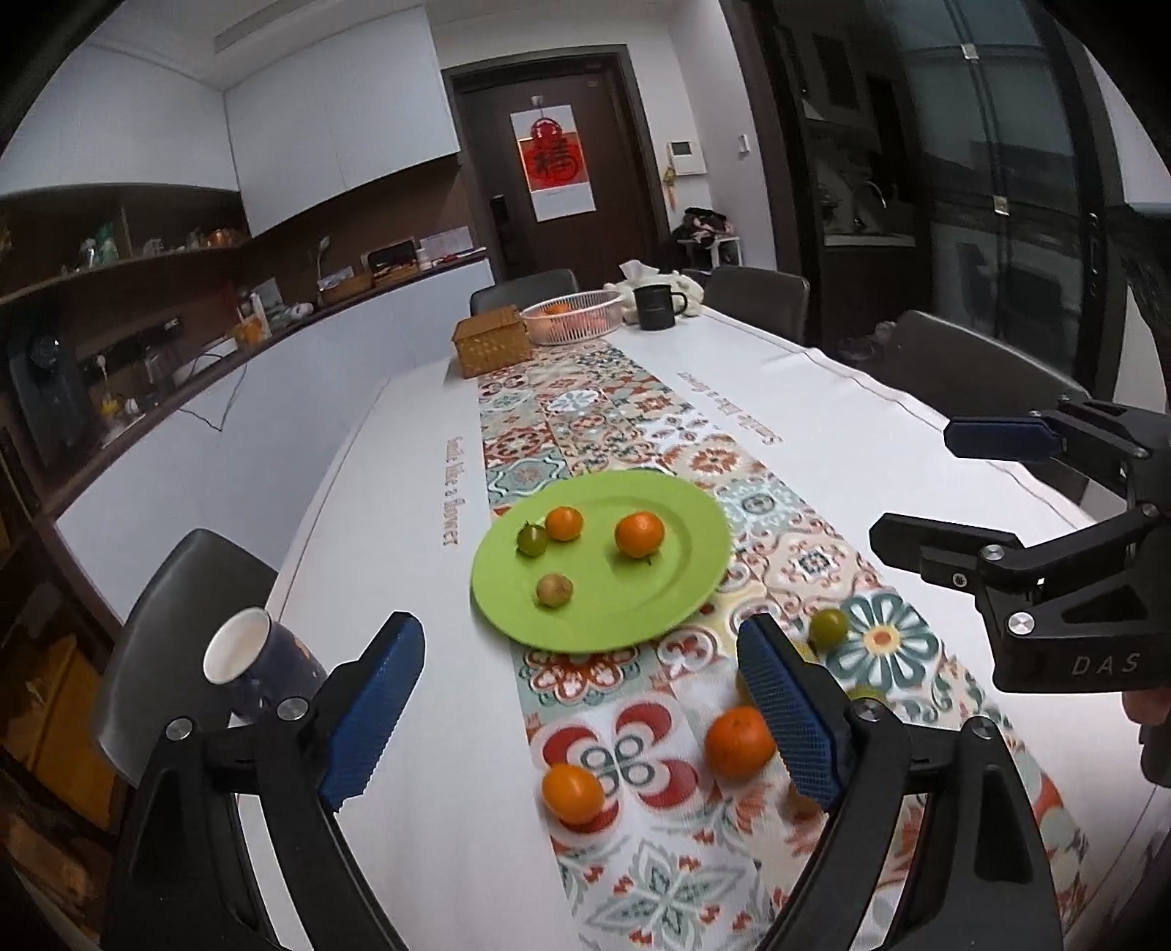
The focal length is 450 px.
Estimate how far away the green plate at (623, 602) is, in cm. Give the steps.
Actual span ~ 21.5 cm
Opposite edges: (471, 588), (729, 536)
Apparent span = sqrt((729 - 471)**2 + (588 - 536)**2) = 263 px
Depth = focal length * actual span / apparent span = 450 * 21.5 / 263 = 36.8 cm
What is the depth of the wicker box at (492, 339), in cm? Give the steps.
Actual span ~ 15.2 cm
Opposite edges: (456, 352), (524, 329)
Apparent span = sqrt((524 - 456)**2 + (352 - 329)**2) = 72 px
Depth = focal length * actual span / apparent span = 450 * 15.2 / 72 = 95.0 cm
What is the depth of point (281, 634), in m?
0.277
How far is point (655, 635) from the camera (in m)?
0.286
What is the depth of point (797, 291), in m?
0.754
